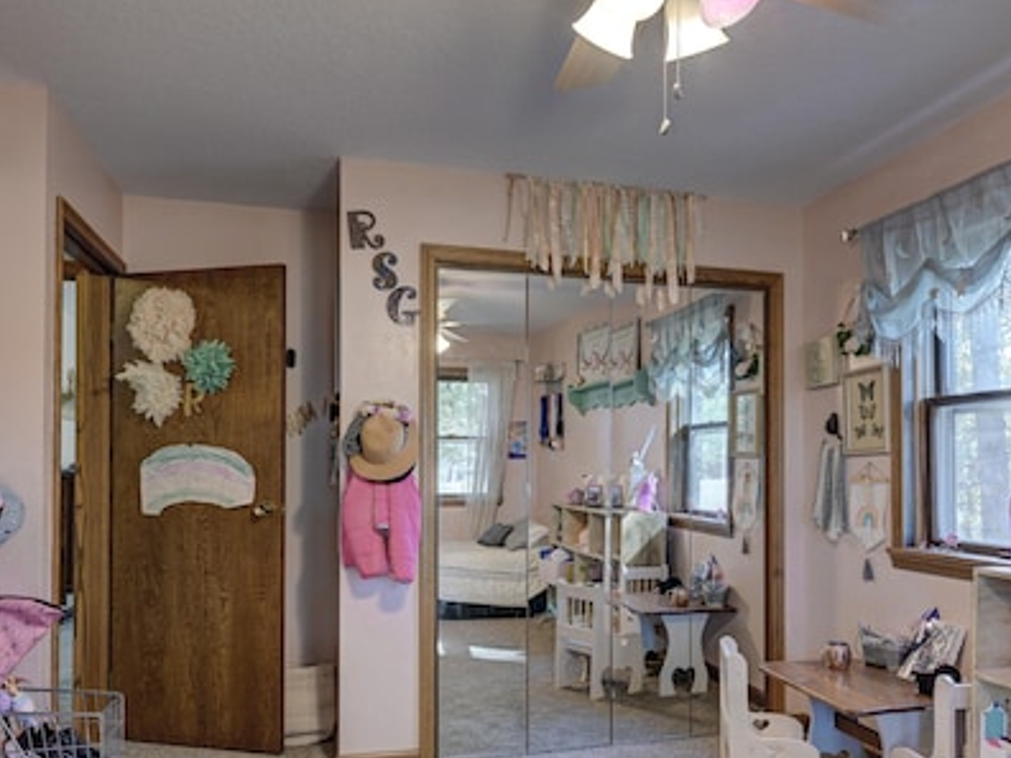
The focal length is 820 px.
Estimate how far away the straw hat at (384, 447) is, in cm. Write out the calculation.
Endpoints: (349, 456), (418, 455)
True span ≈ 26.7 cm
Span in the image = sqrt((418 - 349)^2 + (456 - 455)^2) = 69 px
Depth = focal length * true span / span in the image = 820 * 26.7 / 69 = 317.3 cm
